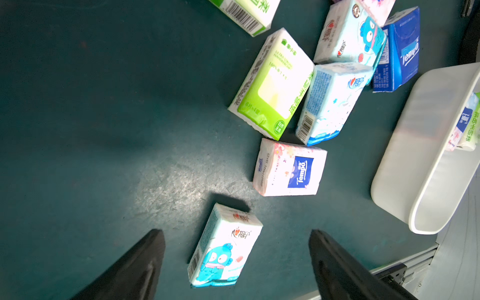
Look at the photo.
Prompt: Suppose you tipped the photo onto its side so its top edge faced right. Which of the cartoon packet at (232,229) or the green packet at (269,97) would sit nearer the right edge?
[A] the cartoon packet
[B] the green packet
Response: B

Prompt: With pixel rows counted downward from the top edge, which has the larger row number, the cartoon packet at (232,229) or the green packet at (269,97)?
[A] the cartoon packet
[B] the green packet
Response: A

